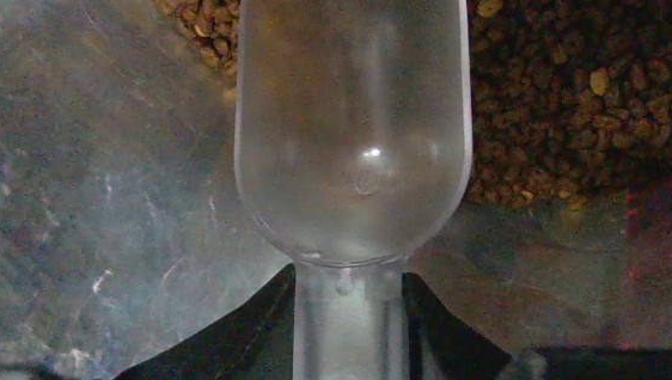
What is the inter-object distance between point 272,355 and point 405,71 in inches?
2.83

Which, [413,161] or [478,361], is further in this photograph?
[413,161]

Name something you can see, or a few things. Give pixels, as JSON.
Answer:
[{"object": "clear plastic scoop", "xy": [352, 102]}, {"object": "dark brown kibble", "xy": [635, 65]}]

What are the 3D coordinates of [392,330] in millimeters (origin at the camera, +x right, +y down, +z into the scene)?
(14, 33, 120)

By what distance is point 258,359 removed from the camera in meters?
0.09

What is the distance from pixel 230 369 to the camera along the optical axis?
76 mm

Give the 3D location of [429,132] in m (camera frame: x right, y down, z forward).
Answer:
(0.023, -0.014, 0.122)

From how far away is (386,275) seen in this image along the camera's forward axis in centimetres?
12.3

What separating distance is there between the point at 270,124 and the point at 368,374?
64mm

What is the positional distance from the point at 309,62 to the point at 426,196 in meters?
0.04

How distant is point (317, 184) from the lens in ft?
0.41

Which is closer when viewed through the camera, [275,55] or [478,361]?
[478,361]

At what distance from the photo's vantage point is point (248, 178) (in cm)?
12.8

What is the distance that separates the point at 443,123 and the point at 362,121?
0.02 meters

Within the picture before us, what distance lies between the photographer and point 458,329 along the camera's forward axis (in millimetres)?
95

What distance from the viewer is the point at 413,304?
0.368ft

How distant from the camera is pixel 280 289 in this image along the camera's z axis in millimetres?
123
